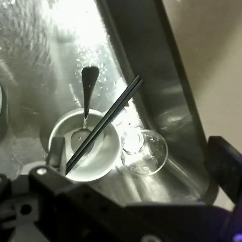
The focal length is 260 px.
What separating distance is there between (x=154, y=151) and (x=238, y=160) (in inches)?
13.34

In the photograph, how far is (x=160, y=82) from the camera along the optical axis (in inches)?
14.23

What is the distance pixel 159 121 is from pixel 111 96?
93mm

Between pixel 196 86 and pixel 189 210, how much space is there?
0.211m

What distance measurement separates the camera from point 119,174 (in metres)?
0.482

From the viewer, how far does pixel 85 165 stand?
431 mm

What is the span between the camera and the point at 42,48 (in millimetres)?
421

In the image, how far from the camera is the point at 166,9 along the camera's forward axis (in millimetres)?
264

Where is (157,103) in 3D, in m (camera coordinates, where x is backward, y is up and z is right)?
(-0.411, 0.027, 0.055)

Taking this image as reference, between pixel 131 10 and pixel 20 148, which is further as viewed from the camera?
pixel 20 148

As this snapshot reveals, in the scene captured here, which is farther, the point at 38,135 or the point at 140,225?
the point at 38,135

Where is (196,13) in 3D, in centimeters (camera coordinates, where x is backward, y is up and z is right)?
(-27.1, 10.7, 7.4)

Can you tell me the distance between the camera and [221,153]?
152 millimetres

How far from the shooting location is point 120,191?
48.4 cm

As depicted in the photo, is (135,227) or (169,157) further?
(169,157)

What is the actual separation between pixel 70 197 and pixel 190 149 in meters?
0.288

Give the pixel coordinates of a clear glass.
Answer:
(145,153)

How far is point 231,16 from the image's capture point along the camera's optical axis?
28.0cm
